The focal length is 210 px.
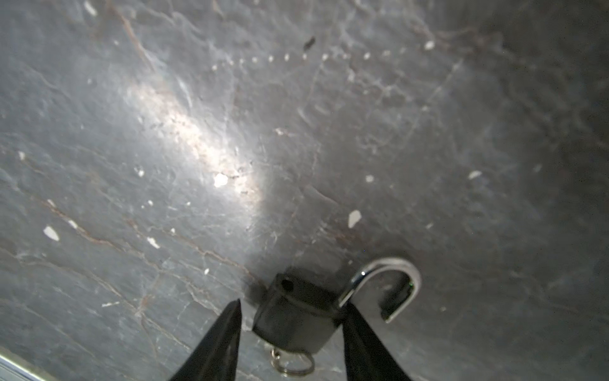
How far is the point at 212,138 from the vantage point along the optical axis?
0.241ft

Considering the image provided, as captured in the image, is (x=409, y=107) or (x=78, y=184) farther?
(x=78, y=184)

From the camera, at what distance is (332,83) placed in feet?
0.20

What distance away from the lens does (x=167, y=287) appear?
10.7 cm

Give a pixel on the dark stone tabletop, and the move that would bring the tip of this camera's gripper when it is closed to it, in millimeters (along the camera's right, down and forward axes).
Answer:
(165, 148), offset (-44, -64, -17)

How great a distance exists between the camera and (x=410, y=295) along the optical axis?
87 mm

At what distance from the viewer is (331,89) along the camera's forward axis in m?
0.06

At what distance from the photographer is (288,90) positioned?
0.06m

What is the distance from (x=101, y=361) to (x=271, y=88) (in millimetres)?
205

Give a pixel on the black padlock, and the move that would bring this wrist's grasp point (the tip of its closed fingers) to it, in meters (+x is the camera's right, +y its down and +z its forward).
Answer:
[297,317], offset (0.003, -0.002, -0.008)

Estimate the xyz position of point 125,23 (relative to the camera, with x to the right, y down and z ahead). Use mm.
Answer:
(-49, -46, 63)

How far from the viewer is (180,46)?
64mm

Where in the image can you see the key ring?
[293, 364]

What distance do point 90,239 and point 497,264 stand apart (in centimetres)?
17.1

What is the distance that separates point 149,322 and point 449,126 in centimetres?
16.4

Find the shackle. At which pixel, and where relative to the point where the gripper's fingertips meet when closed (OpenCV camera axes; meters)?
(395, 274), offset (0.042, -0.019, -0.010)

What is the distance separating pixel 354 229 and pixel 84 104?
10.5 centimetres

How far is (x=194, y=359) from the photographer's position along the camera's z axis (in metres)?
0.06

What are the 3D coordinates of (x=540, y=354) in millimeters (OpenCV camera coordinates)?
(103, 63, 89)

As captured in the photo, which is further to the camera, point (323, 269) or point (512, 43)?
point (323, 269)
